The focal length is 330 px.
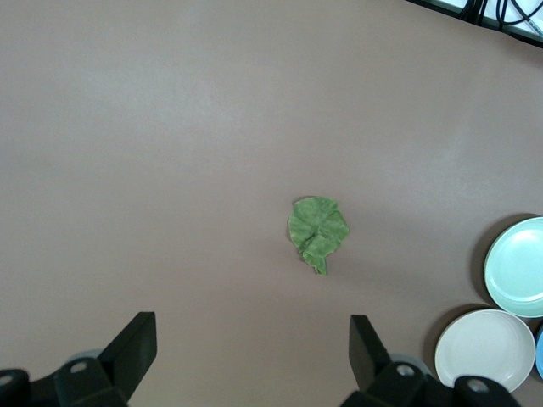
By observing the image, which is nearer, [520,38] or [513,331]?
[520,38]

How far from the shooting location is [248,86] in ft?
1.904

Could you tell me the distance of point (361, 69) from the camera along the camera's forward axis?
579mm

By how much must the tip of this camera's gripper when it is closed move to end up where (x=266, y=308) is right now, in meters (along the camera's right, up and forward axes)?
(-0.004, -0.137, 0.482)

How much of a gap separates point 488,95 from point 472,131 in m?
0.068

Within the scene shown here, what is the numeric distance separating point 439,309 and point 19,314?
2.723 feet

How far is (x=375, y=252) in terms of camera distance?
63.1 centimetres

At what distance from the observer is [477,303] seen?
650 millimetres

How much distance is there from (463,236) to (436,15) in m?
0.404

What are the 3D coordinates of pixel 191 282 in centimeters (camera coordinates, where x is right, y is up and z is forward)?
(-16.0, -14.7, 63.6)

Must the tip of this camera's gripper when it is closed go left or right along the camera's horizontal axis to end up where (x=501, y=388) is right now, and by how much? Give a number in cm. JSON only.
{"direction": "right", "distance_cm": 7.7}

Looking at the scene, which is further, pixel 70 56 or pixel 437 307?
pixel 437 307

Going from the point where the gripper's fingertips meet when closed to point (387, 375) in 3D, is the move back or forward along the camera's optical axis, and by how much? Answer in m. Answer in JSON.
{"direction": "back", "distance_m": 0.059}

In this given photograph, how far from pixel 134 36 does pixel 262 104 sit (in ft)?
0.817

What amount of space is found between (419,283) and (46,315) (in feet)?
2.418

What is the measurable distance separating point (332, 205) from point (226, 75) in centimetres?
30.1

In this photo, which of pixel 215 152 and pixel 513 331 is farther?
pixel 513 331

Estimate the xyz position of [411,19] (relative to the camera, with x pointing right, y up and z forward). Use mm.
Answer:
(238, 326, 568)

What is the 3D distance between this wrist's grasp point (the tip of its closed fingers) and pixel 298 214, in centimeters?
45.7

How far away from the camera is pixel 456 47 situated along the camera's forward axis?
0.576 meters

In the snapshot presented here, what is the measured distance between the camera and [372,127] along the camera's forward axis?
1.952ft

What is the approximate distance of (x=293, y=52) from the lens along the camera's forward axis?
0.573 metres

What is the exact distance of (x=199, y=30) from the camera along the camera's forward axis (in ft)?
1.852

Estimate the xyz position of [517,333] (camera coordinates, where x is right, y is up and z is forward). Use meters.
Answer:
(0.481, -0.250, 0.643)

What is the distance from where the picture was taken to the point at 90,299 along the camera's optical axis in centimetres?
63.8
